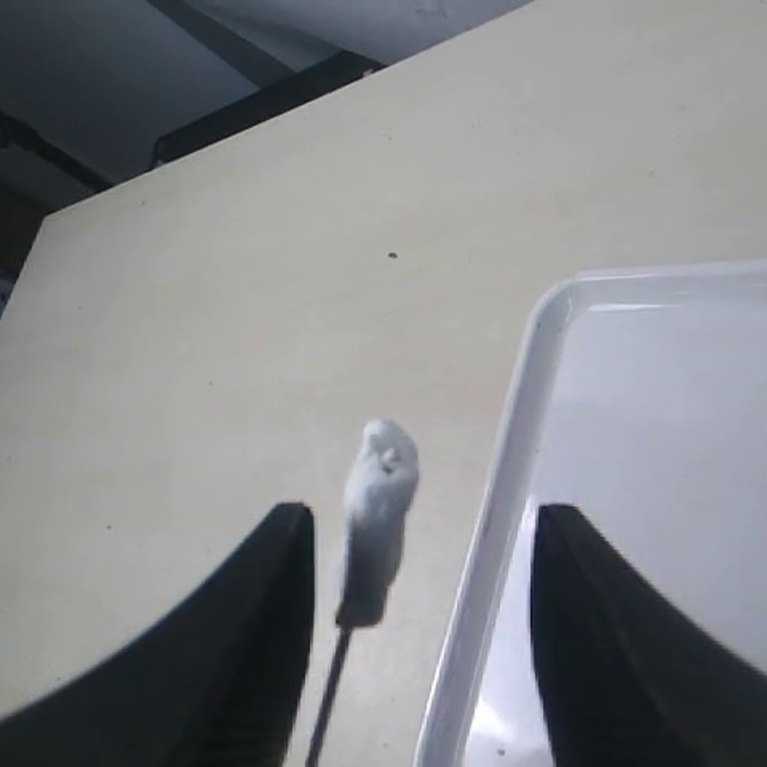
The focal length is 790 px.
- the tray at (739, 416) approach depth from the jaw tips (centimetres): 19.0
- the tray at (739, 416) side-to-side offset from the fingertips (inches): 5.1 right
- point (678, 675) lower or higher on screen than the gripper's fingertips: lower
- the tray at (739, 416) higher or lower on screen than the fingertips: higher
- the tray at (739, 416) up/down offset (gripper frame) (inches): 2.6 down
